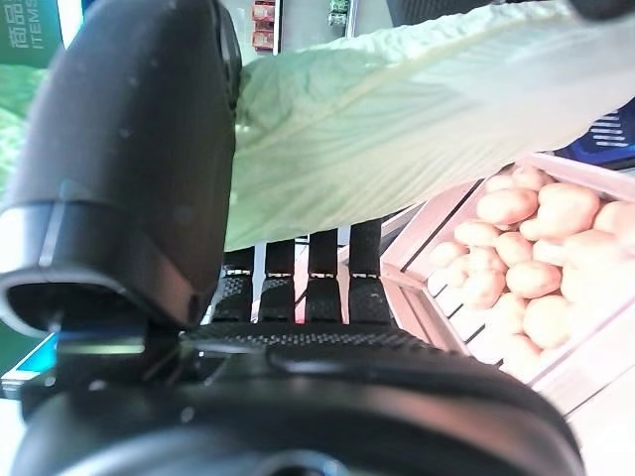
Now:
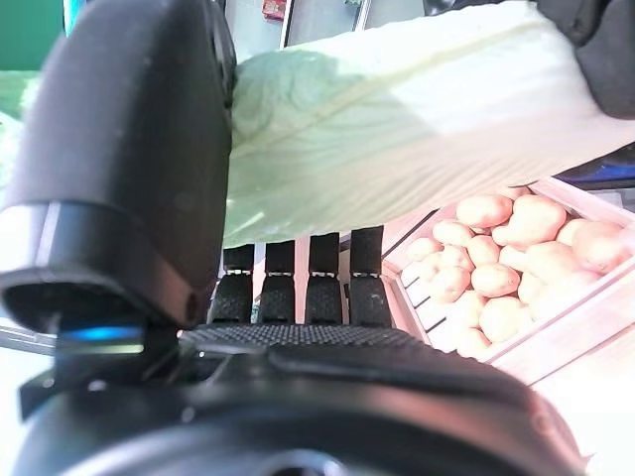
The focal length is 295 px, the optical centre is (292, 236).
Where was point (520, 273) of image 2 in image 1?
[559, 268]
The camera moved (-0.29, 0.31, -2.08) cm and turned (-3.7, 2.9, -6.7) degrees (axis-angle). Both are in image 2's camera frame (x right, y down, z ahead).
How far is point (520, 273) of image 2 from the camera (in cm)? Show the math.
In image 1: (559, 268)
Lens distortion: small
Corrected for the turn = (559, 268) rotated by (3.7, -2.9, 6.7) degrees = (527, 276)
Disparity in x = 527 - 520 = 7 px, too small to triangulate
Estimated depth: about 48.2 cm
